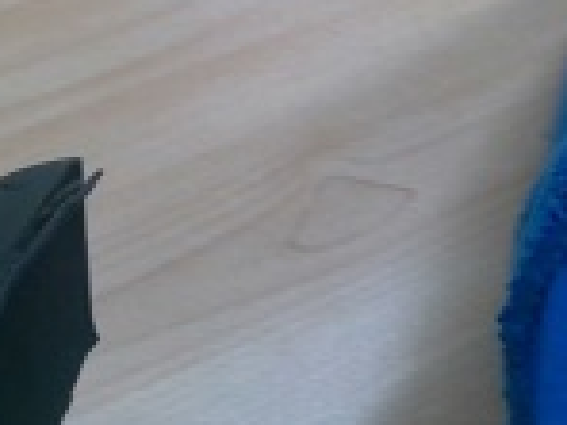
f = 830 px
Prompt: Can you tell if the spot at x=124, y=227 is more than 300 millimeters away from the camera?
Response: no

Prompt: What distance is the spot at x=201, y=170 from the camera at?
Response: 185 millimeters

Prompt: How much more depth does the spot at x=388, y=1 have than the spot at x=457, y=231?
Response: 31 millimeters

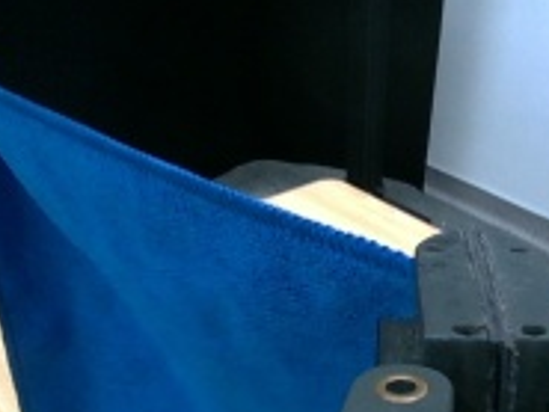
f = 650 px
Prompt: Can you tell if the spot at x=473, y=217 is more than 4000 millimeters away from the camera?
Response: no

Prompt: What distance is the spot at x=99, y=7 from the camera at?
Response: 1603 millimeters

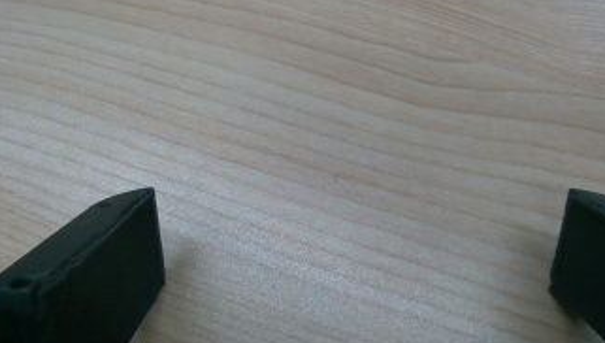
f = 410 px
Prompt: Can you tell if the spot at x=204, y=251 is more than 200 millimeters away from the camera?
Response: no

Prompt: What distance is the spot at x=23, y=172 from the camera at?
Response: 113 millimeters

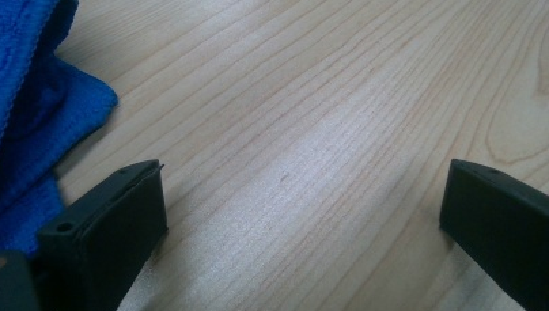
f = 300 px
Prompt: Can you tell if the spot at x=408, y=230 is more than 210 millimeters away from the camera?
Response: no

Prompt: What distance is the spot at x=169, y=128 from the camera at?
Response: 113 millimeters

